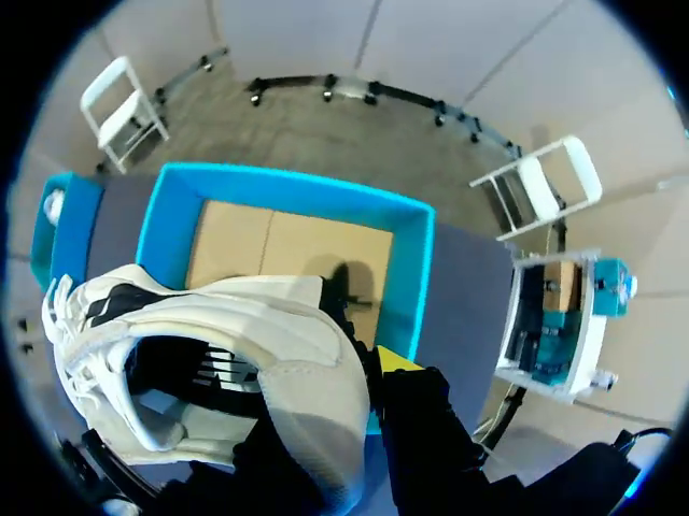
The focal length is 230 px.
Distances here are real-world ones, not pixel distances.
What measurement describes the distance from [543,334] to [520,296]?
13.53 inches

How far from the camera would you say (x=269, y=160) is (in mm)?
1131

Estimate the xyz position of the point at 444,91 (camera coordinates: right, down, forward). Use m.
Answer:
(0.601, -1.230, 1.183)

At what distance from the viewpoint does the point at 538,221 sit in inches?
43.53

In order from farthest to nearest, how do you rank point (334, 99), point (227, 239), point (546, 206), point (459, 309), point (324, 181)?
point (334, 99) > point (546, 206) > point (459, 309) > point (227, 239) > point (324, 181)

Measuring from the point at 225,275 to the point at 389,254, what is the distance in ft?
0.933

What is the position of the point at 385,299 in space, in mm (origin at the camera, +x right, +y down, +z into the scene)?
(43, 57, 365)

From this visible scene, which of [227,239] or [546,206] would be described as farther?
[546,206]

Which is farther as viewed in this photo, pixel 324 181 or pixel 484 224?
pixel 484 224

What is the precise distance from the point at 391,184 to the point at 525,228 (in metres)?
0.950

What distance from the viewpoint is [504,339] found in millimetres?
1197

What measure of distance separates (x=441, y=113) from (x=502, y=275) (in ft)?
4.774

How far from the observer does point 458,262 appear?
425mm

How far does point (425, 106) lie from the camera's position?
1.379 meters

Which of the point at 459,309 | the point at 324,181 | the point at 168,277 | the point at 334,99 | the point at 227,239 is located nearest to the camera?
the point at 324,181

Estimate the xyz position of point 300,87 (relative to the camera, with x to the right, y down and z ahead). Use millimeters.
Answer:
(-414, -1249, 1199)

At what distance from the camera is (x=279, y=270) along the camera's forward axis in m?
0.354

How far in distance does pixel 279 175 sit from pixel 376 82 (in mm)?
1538

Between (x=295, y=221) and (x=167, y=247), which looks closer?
(x=167, y=247)

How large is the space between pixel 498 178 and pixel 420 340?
1672 millimetres

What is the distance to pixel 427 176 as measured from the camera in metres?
1.316

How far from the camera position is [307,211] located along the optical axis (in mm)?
343

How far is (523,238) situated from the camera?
1481 millimetres
